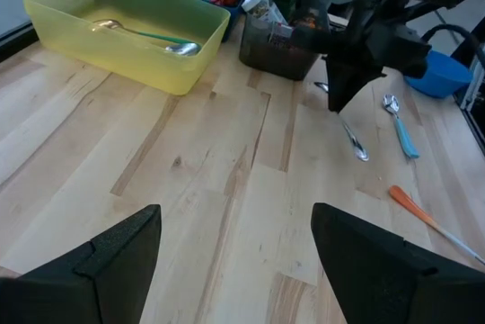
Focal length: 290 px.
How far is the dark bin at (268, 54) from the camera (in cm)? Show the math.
Physical size ≈ 12.4 cm
Edge pixels: (243, 38), (315, 60)
Size in pixels = √((315 - 243)² + (60 - 38)²) = 75 px
Distance from the camera = focal length × physical size / size in pixels = 290 × 12.4 / 75 = 47.9 cm
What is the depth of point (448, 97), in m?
0.578
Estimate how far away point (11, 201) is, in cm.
26.4
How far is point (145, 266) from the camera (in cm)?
8.7
